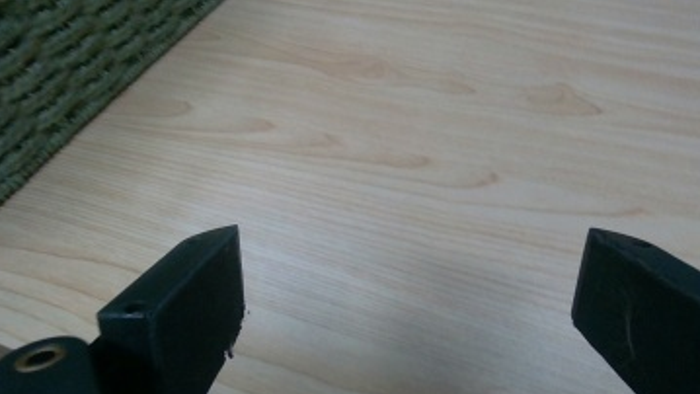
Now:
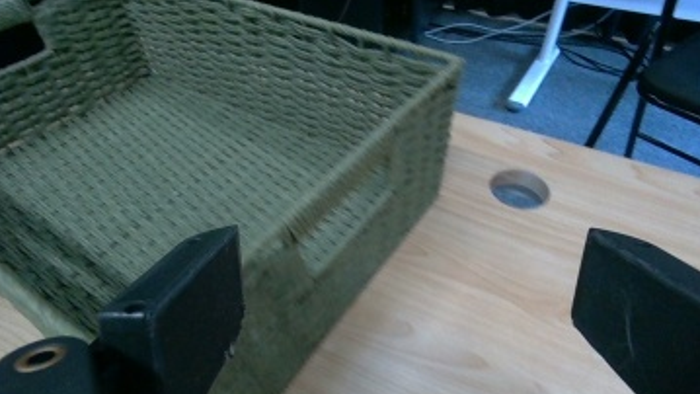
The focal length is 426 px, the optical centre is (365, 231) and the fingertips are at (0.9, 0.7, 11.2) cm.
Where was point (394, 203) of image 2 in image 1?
out of view
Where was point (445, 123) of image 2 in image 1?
out of view
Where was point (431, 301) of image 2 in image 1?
[217, 79]
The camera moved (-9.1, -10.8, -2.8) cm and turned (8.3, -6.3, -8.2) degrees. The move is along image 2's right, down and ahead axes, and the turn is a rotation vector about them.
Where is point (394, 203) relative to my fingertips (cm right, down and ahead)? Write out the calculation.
In image 1: out of view, so can't triangulate
Depth by eye ≈ 27.5 cm
Right of the camera = (x - centre x) · depth / focal length = (394 - 365) · 27.5 / 426 = 1.9 cm
Down from the camera = (y - centre y) · depth / focal length = (203 - 231) · 27.5 / 426 = -1.8 cm
From the fingertips = (right, down, depth) - fingertips = (1.9, -1.8, 27.5) - (0.9, 0.7, 11.2) = (1.0, -2.5, 16.3) cm
Between the fingers? no
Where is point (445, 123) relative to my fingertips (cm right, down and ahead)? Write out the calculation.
In image 1: out of view, so can't triangulate
Depth by eye ≈ 29.7 cm
Right of the camera = (x - centre x) · depth / focal length = (445 - 365) · 29.7 / 426 = 5.6 cm
Down from the camera = (y - centre y) · depth / focal length = (123 - 231) · 29.7 / 426 = -7.5 cm
From the fingertips = (right, down, depth) - fingertips = (5.6, -7.5, 29.7) - (0.9, 0.7, 11.2) = (4.7, -8.2, 18.5) cm
Between the fingers? no
